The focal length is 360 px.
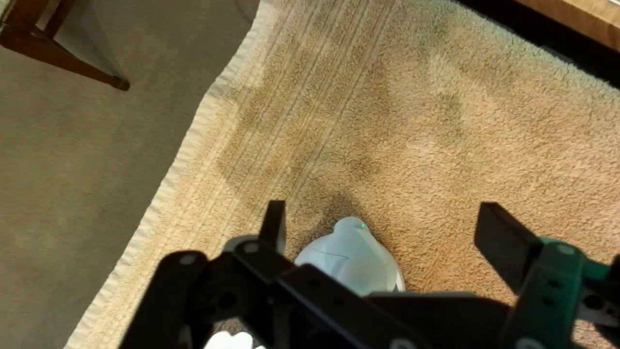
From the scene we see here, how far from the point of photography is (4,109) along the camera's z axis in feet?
3.724

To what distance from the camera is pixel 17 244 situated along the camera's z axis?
44.01 inches

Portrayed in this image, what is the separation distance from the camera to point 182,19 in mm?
1081

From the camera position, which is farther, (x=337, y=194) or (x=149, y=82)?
(x=149, y=82)

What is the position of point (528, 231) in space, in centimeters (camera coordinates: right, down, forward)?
(7.8, 2.0, 12.8)

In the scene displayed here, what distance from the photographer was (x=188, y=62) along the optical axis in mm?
1075

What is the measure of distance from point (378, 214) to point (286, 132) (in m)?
0.102

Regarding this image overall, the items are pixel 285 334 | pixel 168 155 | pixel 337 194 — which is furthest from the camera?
pixel 168 155

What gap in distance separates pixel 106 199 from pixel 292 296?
1.188 m

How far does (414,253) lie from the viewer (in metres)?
0.291

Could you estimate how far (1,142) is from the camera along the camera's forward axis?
1.133 meters

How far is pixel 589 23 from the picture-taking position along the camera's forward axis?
0.328m

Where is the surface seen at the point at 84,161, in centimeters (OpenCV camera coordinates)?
(-70.7, -4.5, 110.3)

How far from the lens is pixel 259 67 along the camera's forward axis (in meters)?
0.300

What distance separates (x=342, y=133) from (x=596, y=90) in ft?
0.670

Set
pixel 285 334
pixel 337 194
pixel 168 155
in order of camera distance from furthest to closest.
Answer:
pixel 168 155 → pixel 337 194 → pixel 285 334

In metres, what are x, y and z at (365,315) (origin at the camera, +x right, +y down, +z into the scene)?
(0.012, 0.030, 0.077)

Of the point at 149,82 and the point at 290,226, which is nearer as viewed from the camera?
the point at 290,226

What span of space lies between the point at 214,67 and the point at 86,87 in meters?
0.416

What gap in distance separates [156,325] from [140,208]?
111.4 centimetres

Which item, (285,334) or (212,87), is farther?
(212,87)

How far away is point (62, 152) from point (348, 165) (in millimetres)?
1153

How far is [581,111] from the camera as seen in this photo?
282 millimetres
